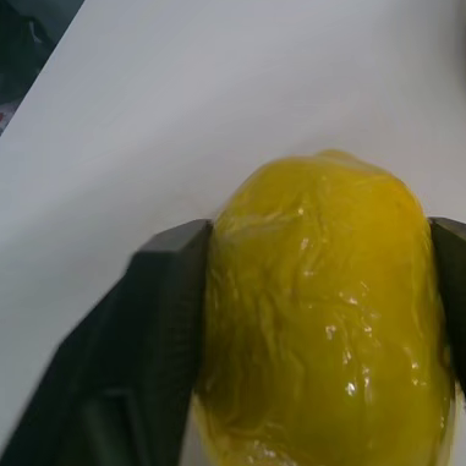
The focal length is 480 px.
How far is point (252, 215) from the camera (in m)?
0.09
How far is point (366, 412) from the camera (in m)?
0.07
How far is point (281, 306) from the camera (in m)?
0.07
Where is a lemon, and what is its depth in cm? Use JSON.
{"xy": [324, 387], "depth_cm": 7.0}
